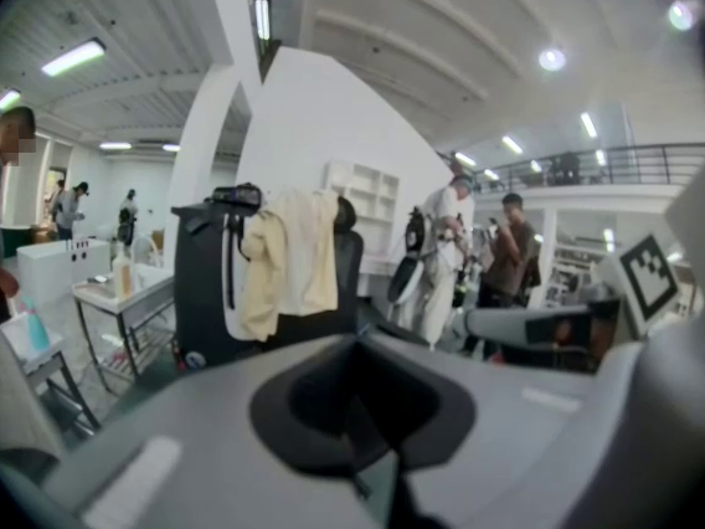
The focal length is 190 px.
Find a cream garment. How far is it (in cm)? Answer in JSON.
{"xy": [287, 244], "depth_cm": 60.9}
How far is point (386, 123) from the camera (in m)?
2.58
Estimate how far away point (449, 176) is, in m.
3.04
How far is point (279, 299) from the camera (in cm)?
59.1
